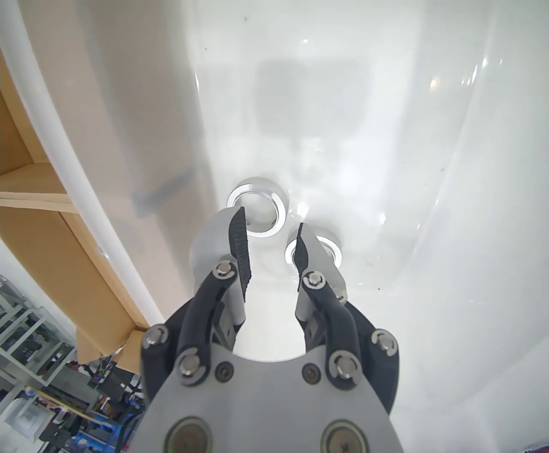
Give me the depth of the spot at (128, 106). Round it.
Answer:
Roughly 9 cm.
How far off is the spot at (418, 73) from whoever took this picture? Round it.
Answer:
Roughly 11 cm.
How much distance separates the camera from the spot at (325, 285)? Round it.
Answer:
Roughly 9 cm.
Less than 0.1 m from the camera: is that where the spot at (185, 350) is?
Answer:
Yes.
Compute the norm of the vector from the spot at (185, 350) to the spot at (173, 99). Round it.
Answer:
Roughly 14 cm.
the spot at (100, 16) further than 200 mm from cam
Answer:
No.
